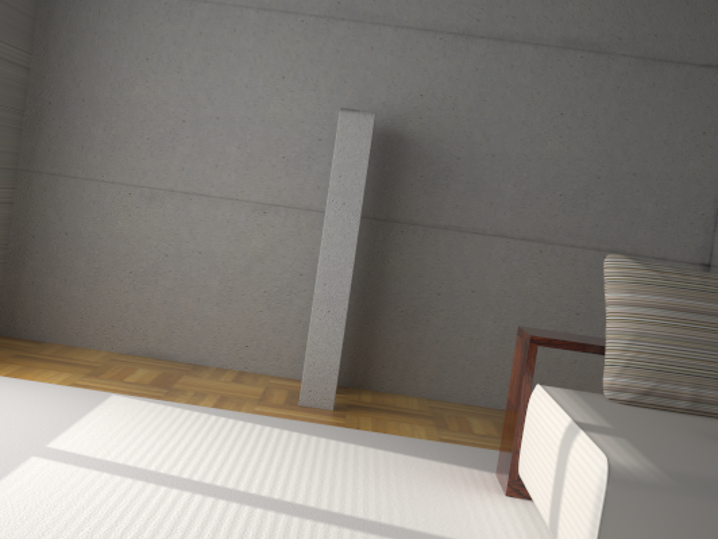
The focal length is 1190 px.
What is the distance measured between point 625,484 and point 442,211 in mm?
4080

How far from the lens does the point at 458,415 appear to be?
284 inches

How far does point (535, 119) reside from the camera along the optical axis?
7.58m

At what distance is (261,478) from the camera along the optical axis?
4.93 metres

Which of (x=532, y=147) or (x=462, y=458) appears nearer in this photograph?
(x=462, y=458)

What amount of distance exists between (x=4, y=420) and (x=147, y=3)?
130 inches

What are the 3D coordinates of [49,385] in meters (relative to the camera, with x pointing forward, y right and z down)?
(6.23, -1.64, 0.62)

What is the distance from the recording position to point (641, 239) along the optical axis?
762 centimetres

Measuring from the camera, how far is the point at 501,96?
24.8 ft

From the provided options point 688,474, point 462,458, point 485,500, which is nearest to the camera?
point 688,474

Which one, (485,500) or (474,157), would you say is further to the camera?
(474,157)

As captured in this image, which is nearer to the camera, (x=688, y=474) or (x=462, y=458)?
(x=688, y=474)

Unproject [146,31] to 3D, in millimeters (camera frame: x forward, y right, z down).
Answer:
(7558, -1360, -1520)

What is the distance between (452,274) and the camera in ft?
25.1

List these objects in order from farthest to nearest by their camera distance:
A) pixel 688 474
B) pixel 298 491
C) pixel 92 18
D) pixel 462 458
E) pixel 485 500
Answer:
pixel 92 18
pixel 462 458
pixel 485 500
pixel 298 491
pixel 688 474

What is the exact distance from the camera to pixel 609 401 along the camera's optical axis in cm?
497

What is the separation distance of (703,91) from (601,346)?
2.93 m

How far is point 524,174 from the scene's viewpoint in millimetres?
7598

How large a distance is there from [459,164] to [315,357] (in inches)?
67.0

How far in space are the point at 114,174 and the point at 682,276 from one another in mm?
3879

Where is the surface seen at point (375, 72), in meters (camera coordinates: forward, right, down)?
(7.57, 0.10, -1.25)

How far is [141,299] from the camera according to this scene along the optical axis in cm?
766

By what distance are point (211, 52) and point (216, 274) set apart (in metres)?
1.42
